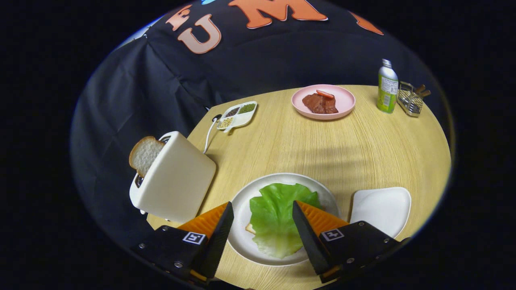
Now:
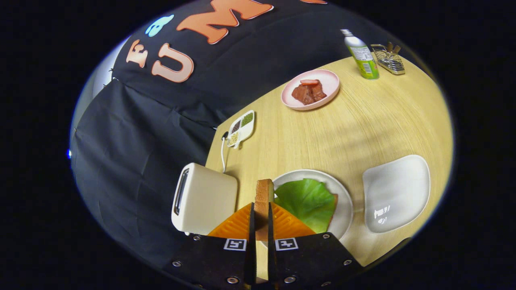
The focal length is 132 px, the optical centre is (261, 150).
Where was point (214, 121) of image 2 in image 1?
[209, 100]
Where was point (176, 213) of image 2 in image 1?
[137, 185]
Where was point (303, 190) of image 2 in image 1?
[293, 195]
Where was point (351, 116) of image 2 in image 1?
[355, 138]
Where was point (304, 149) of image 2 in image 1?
[300, 154]
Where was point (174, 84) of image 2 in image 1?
[190, 54]
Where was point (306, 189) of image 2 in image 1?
[296, 195]
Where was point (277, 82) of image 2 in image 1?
[289, 85]
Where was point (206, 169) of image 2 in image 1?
[188, 143]
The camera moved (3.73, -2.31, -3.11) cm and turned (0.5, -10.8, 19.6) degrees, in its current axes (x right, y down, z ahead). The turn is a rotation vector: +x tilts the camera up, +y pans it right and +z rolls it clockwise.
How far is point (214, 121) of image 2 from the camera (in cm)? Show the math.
Match in image 1: (209, 100)
Lens distortion: too large to triangulate
Estimated depth ≈ 101.6 cm
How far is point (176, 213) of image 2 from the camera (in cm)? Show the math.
Match in image 1: (137, 185)
Lens distortion: too large to triangulate
Estimated depth ≈ 24.4 cm
